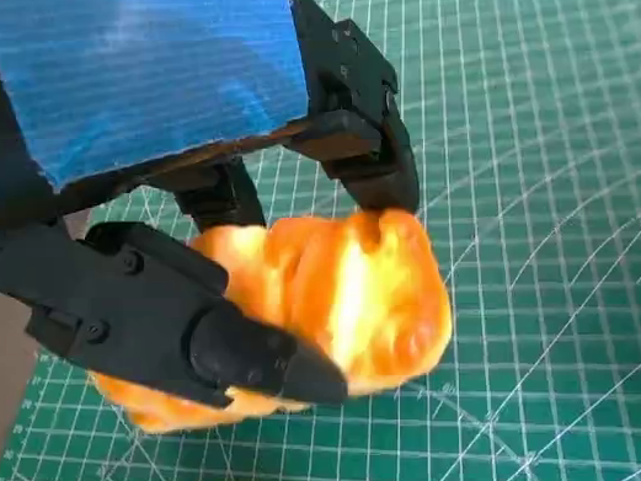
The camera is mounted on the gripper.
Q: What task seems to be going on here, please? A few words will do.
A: Grasping a soft-looking orange object.
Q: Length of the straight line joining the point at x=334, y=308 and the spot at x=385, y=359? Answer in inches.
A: 0.8 inches
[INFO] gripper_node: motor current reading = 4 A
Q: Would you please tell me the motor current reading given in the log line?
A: The motor current reading is 4 A.
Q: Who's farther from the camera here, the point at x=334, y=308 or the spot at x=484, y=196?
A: the spot at x=484, y=196
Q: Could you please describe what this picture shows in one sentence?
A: A black robotic gripper with blue tape on it is reaching over a soft-looking, bright orange and yellow object that lies on a green mat with a white grid.
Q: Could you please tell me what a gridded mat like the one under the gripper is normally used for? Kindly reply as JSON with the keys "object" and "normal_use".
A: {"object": "cutting mat", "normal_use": "protecting the work surface and guiding measurements while cutting materials"}
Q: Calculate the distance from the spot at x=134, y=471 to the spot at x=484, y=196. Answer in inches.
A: 6.8 inches
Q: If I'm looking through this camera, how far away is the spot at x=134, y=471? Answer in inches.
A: 6.8 inches
